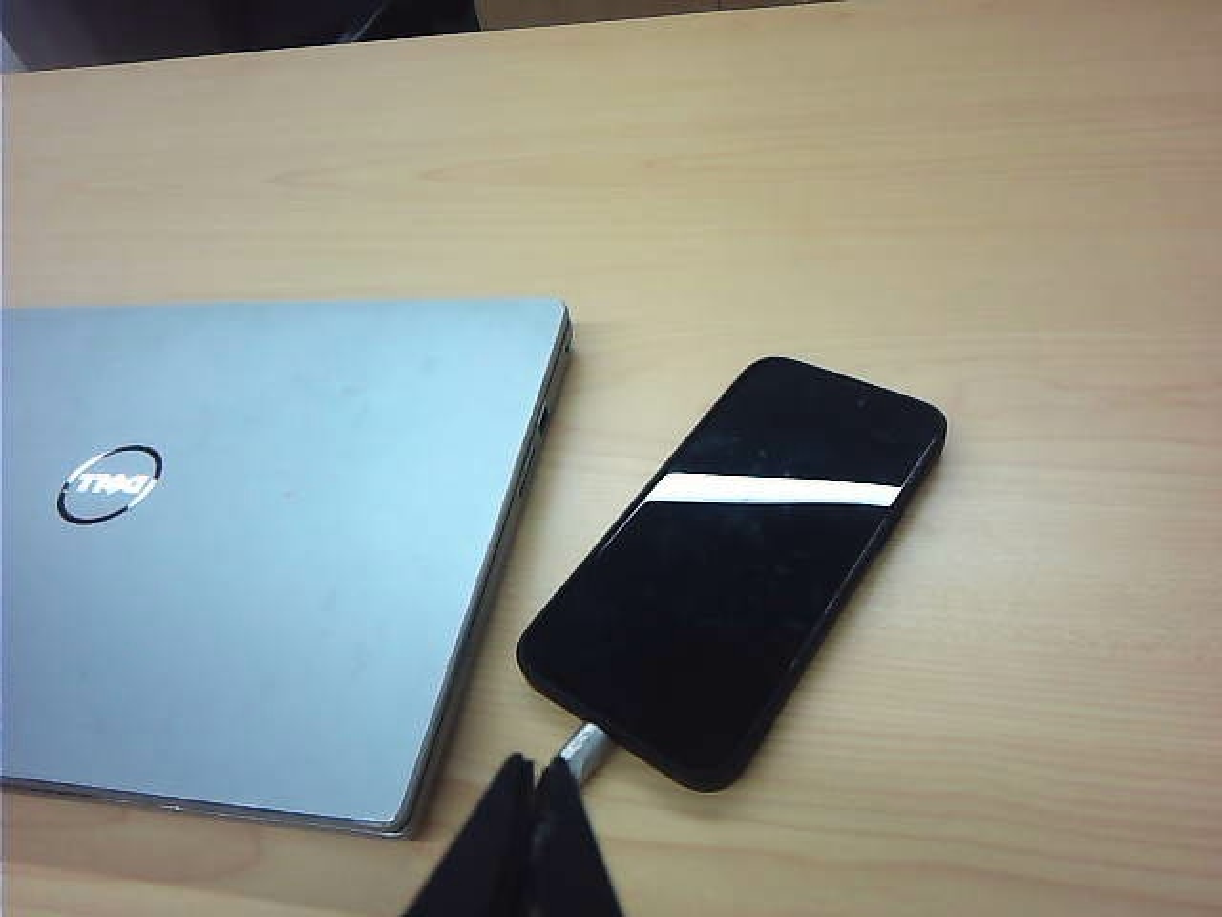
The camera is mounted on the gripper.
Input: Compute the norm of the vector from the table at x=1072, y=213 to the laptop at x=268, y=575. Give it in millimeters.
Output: Best guess: 380 mm.
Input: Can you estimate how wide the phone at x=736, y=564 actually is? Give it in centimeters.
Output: Somewhere near 8.0 cm.
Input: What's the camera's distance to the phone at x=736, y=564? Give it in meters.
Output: 0.281 m from the camera.
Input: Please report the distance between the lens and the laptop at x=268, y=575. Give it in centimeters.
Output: Roughly 29.5 cm from the viewpoint.
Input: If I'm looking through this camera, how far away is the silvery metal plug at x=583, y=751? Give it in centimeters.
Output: Its depth is about 25.0 cm.
